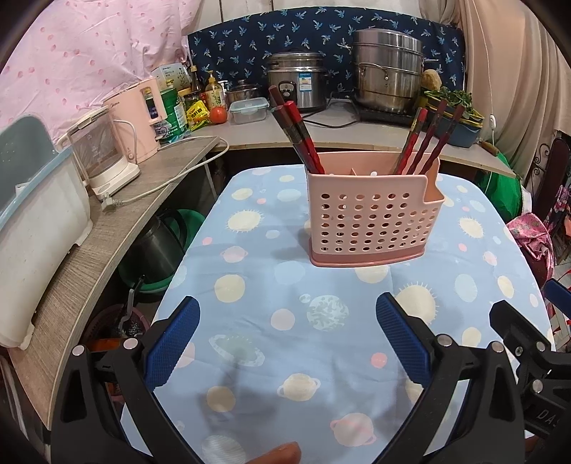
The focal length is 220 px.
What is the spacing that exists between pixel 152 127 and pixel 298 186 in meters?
0.506

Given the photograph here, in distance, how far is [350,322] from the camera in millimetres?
244

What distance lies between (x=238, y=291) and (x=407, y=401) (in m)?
0.262

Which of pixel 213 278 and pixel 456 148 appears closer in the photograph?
pixel 213 278

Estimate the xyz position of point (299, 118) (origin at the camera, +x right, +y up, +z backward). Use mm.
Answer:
(12, 97, -170)

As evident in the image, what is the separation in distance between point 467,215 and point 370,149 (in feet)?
1.020

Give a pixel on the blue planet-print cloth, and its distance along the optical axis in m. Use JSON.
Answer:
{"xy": [293, 321], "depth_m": 0.255}

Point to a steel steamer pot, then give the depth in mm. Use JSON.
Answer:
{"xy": [388, 83], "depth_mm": 557}

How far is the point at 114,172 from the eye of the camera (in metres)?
0.428

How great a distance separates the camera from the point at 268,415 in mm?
172

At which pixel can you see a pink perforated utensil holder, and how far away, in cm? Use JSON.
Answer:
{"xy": [371, 217], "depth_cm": 24.7}

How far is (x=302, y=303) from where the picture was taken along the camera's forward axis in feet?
0.890

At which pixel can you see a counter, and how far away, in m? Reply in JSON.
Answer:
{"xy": [106, 228], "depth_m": 0.322}

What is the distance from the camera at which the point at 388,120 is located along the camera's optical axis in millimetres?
650

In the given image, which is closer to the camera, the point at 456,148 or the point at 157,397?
the point at 157,397

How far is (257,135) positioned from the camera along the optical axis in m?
0.630

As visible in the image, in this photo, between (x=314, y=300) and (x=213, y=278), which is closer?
(x=314, y=300)

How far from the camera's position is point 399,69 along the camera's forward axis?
0.503 m

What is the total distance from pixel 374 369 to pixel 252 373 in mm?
138

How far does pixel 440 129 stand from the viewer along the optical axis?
56.2 cm

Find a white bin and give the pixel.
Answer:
(36, 228)

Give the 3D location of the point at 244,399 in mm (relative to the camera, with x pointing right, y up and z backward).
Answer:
(-46, -184, -186)

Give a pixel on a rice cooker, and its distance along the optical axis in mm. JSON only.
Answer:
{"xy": [298, 83], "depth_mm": 686}
